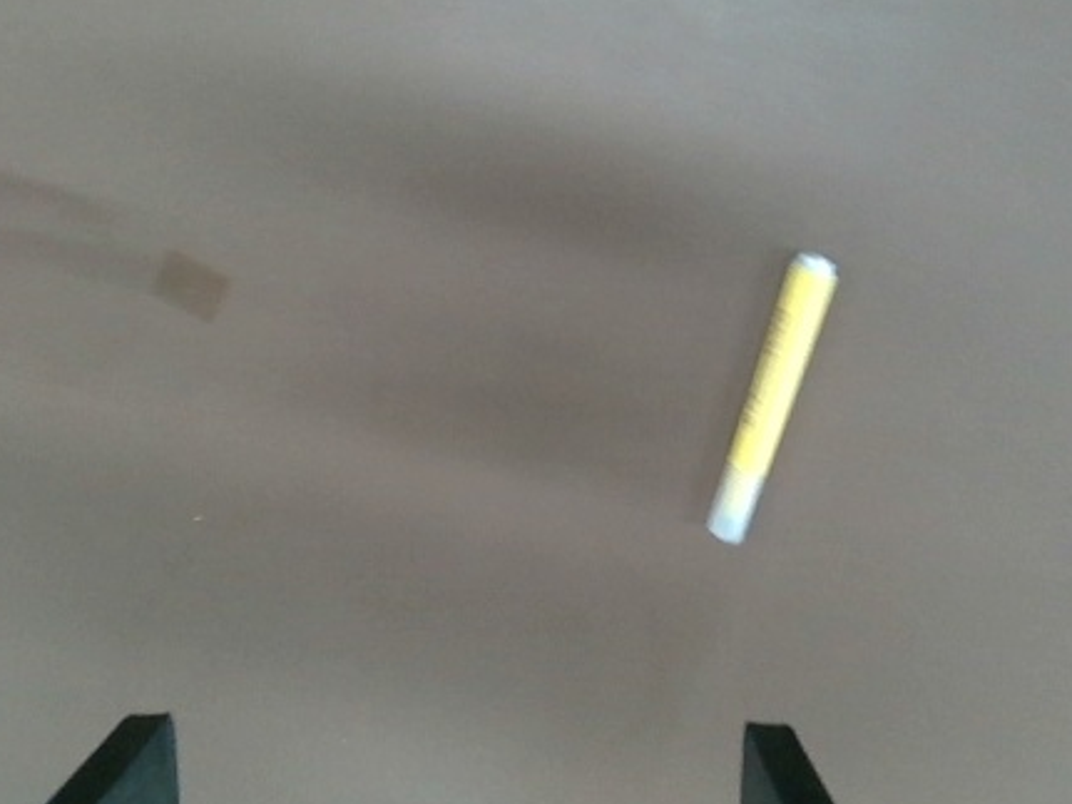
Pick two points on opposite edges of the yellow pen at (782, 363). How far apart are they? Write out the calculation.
True size ≈ 13.6 cm
Edges: (723, 541), (818, 257)
Apparent size = √((818 - 723)² + (541 - 257)²) = 299 px
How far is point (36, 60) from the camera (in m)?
0.40
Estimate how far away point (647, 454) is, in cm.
43.7
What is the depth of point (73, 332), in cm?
43.5
